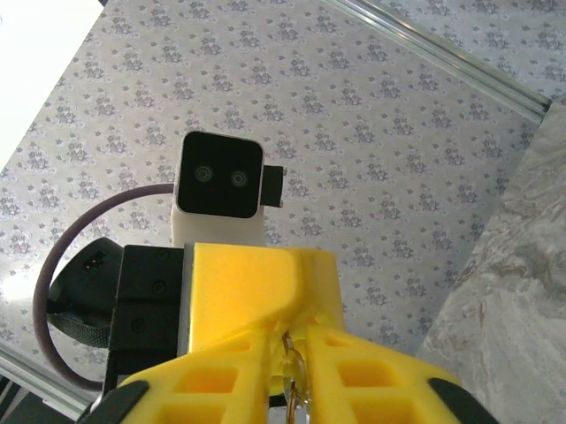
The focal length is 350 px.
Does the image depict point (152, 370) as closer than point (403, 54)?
Yes

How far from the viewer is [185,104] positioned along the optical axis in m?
0.752

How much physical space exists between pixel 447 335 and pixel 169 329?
0.581 metres

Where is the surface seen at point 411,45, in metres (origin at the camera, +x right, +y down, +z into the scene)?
(0.281, -0.368, 0.755)

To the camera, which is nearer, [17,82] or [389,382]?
[389,382]

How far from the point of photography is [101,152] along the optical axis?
0.744 metres

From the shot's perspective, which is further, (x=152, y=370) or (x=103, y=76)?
(x=103, y=76)

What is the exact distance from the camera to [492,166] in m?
0.753

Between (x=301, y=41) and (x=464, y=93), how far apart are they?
381 millimetres

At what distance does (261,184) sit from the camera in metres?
0.185

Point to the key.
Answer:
(296, 375)

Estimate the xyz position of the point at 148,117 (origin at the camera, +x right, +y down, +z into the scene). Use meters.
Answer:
(-0.297, -0.208, 0.750)

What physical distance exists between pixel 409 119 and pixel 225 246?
74.8 cm

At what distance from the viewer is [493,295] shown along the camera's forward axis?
0.542 metres

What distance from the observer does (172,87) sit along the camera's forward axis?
2.473ft

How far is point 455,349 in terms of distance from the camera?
553mm

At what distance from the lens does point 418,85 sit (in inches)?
29.93

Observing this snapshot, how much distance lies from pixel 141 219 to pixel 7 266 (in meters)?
0.301
